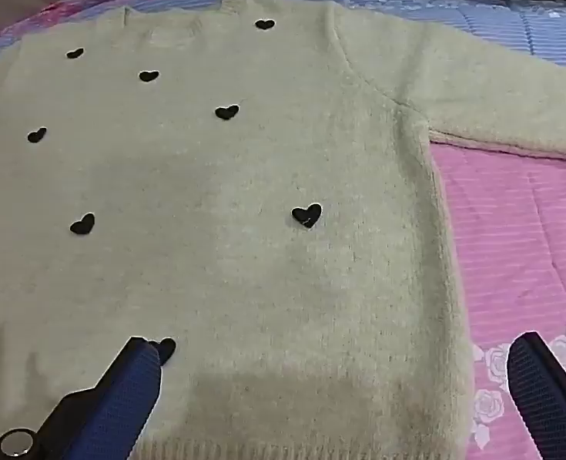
The photo places the spot at (x=117, y=255) at a depth of 29.9cm.
The distance of the spot at (x=186, y=204) from the spot at (x=311, y=161) is about 9.2cm.
The distance from the camera to the spot at (x=186, y=204) exceeds that to the spot at (x=221, y=303) by 5.0cm.
Of the spot at (x=379, y=337) and the spot at (x=185, y=43), the more remote from the camera is the spot at (x=185, y=43).
